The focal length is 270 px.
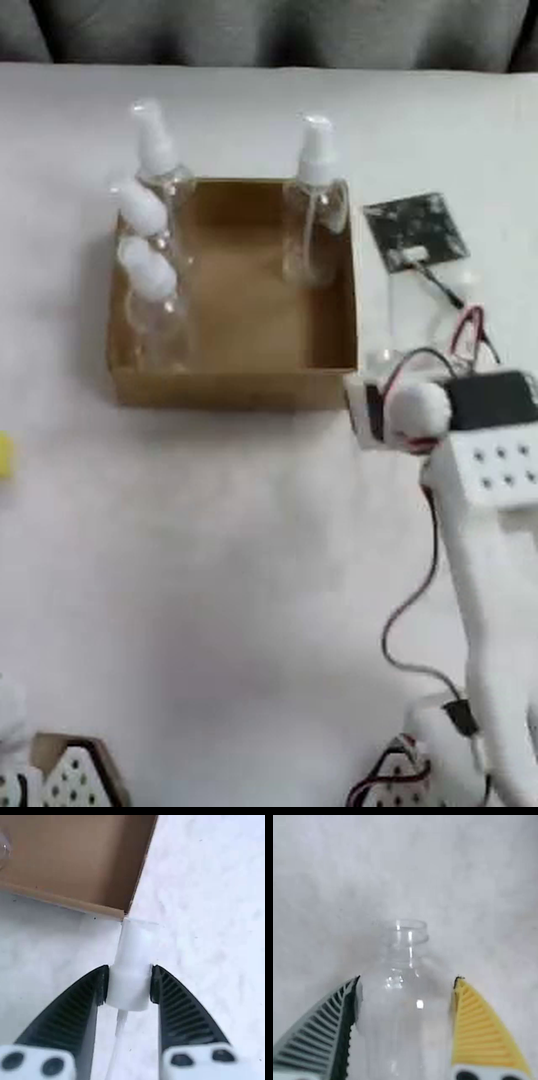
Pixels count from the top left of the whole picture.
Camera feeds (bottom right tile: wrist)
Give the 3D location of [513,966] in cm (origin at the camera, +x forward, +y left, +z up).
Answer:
(13.6, -5.4, -1.0)

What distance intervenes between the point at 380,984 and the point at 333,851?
6.8 cm

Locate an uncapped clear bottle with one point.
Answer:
[404, 942]

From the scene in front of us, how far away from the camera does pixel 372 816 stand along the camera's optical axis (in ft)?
0.403

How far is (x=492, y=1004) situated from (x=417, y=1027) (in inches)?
1.59

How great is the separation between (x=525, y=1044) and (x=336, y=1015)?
0.340ft

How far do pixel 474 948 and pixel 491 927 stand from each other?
1.3 cm

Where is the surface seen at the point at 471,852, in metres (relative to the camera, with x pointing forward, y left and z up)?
(0.125, -0.030, 0.044)

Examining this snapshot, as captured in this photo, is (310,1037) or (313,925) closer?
(310,1037)

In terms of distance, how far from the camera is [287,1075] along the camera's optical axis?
7.1 centimetres

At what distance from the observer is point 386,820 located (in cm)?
12.3

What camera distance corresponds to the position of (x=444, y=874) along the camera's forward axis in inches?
5.02

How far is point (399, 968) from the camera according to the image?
0.130 metres

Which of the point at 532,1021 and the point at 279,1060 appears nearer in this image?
the point at 279,1060

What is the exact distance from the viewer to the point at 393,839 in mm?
125

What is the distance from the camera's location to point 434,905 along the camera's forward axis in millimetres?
130

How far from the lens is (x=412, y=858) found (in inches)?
4.97
